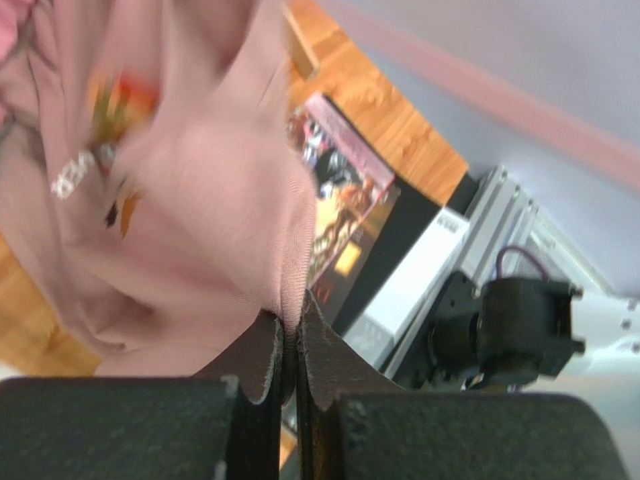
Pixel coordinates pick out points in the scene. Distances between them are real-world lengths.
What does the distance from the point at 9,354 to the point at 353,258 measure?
29.3cm

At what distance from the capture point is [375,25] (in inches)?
23.43

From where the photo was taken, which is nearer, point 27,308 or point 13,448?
point 13,448

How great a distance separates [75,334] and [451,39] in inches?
21.22

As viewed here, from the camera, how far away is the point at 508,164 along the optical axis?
651 mm

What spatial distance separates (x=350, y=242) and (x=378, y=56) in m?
0.32

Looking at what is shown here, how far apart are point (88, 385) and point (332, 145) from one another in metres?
0.45

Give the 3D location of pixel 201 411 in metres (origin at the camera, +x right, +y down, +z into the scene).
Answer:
(-0.009, 0.013, 0.032)

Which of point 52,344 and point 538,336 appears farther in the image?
point 538,336

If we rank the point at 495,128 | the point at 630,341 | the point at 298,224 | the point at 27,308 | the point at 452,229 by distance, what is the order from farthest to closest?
the point at 495,128
the point at 452,229
the point at 630,341
the point at 27,308
the point at 298,224

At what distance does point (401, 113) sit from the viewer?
0.59 meters

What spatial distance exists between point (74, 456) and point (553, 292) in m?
0.40

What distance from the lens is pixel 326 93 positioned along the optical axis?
53.3 cm

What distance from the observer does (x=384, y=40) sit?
1.982ft

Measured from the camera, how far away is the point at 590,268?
0.68m

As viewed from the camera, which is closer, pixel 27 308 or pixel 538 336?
pixel 27 308

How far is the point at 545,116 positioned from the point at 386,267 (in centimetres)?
31.5

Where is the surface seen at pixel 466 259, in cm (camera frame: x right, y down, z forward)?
(18.2, 2.4, 55.5)

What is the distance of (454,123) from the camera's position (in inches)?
25.26

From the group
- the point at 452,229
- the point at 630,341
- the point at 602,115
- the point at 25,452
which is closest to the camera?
the point at 25,452

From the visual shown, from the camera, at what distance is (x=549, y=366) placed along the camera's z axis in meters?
0.35

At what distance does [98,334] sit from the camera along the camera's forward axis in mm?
297

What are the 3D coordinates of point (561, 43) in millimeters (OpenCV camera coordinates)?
(273, -223, 510)
